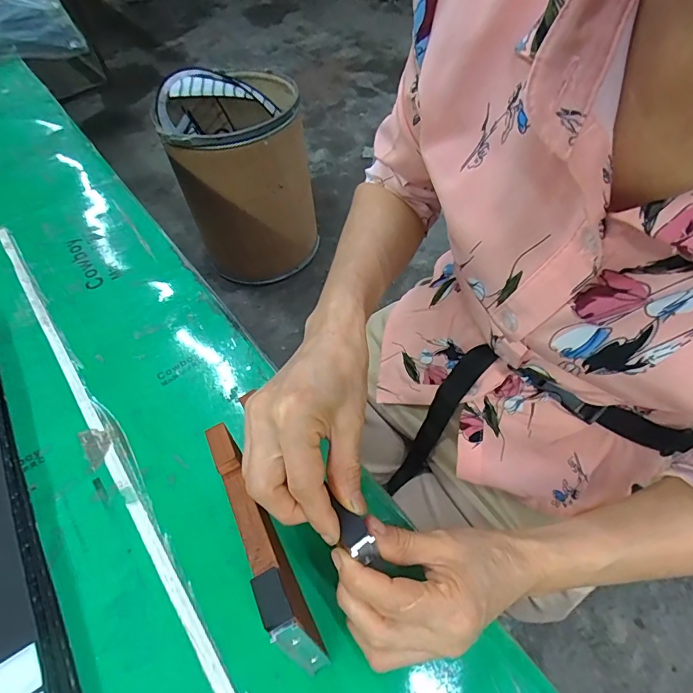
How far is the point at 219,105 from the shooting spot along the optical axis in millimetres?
1233

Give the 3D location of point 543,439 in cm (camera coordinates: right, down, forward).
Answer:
(16.9, 7.9, 37.6)

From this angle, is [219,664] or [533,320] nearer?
[533,320]

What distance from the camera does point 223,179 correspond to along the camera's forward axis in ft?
3.691

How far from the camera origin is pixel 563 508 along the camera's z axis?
0.387 meters

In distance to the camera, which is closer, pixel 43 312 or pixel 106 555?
pixel 106 555

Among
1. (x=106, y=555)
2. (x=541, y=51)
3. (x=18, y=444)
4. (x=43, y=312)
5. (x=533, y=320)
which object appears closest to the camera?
(x=541, y=51)

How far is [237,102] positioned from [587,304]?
1.317 m

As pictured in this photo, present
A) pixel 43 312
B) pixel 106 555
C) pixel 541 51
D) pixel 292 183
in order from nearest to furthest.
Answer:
pixel 541 51 < pixel 106 555 < pixel 43 312 < pixel 292 183

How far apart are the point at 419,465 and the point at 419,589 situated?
260 mm

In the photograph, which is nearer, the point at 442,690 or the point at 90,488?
the point at 442,690

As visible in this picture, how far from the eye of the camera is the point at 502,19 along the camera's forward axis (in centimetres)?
19.6

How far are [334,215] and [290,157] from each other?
0.444 m

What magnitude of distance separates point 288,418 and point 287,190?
1.129 m

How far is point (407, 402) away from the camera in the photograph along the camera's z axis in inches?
18.54

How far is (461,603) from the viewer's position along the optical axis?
227 mm

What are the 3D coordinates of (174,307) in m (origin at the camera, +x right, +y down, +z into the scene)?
(-0.182, -0.041, 0.462)

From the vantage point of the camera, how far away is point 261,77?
1.225 metres

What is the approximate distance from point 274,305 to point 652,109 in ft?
4.135

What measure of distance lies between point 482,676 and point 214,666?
165 mm

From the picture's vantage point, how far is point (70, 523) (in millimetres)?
329

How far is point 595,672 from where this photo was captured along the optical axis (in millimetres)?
794

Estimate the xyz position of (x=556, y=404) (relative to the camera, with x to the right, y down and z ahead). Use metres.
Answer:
(0.178, 0.049, 0.372)
